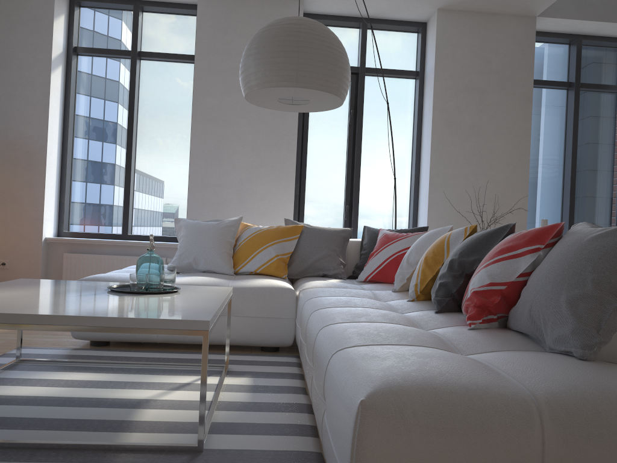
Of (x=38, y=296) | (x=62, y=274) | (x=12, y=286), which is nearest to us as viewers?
(x=38, y=296)

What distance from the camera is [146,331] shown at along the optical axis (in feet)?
5.74

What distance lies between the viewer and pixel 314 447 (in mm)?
1855

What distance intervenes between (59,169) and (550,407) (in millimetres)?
5131

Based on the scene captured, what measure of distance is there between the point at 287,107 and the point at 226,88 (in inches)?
86.8

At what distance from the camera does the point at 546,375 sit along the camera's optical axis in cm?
130

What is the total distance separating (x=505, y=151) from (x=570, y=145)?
3.15ft

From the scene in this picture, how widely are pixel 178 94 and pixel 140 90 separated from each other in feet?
1.25

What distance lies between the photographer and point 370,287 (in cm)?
342

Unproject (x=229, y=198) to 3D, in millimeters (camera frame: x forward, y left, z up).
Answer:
(5049, 743, 310)

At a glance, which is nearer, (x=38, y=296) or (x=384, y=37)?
(x=38, y=296)

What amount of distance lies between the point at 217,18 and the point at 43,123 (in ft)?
6.19

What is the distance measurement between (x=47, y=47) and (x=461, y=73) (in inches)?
154

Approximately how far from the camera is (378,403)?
1.13 meters

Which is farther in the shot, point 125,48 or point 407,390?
point 125,48

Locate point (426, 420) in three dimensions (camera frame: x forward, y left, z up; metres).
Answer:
(1.12, -0.25, -0.40)

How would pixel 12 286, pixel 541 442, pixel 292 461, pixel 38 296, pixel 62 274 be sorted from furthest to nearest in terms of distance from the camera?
pixel 62 274 → pixel 12 286 → pixel 38 296 → pixel 292 461 → pixel 541 442

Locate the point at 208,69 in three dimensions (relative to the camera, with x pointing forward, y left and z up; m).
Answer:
(5.04, 0.95, 1.53)

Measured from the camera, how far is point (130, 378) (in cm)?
257

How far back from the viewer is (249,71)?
2.70 m

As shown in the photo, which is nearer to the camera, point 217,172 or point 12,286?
point 12,286

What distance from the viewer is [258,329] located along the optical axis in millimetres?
3229

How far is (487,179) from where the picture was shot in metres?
5.23
